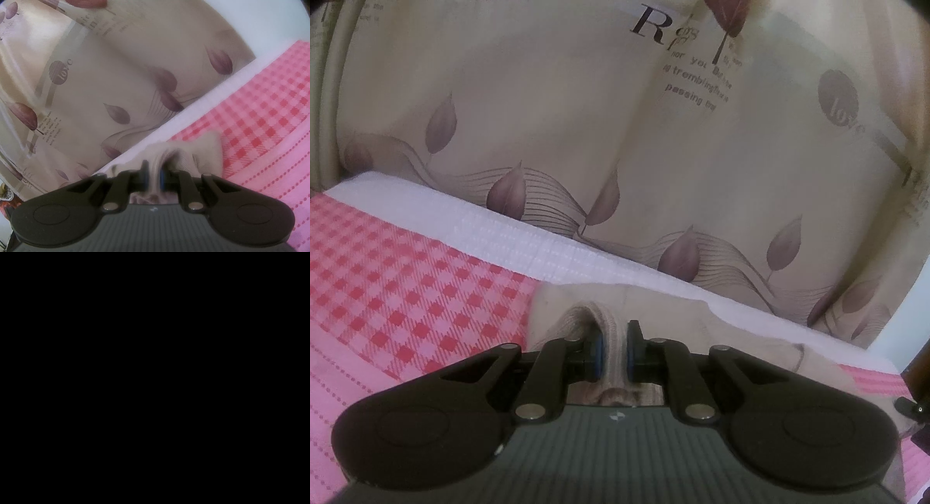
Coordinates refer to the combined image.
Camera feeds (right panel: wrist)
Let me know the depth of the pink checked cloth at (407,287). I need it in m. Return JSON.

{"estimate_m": 0.205}

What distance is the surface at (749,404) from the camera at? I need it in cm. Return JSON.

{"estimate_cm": 5.8}

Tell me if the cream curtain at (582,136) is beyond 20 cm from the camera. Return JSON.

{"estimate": true}

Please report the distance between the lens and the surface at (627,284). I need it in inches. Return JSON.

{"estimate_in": 13.2}

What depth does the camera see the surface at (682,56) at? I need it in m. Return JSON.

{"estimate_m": 0.211}

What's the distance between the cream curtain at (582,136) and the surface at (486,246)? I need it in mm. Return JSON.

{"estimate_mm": 169}

